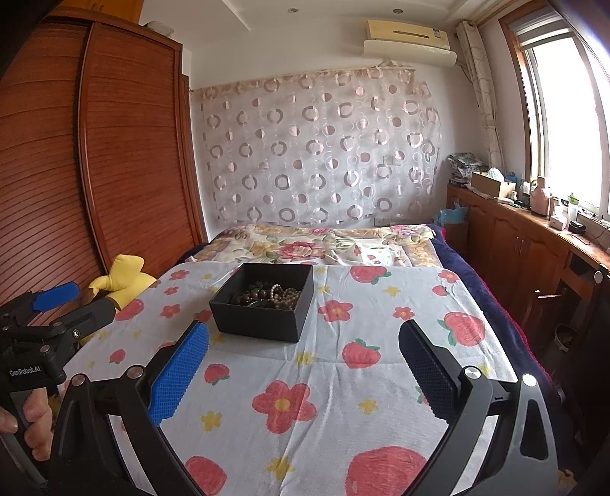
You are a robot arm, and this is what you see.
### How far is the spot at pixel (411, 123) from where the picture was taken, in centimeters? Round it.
171

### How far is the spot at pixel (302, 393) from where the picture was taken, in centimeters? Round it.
23

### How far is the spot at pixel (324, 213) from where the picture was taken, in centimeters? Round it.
221

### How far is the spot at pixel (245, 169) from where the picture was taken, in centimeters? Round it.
211

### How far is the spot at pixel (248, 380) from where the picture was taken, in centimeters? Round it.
25

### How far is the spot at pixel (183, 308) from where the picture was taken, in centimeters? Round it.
40

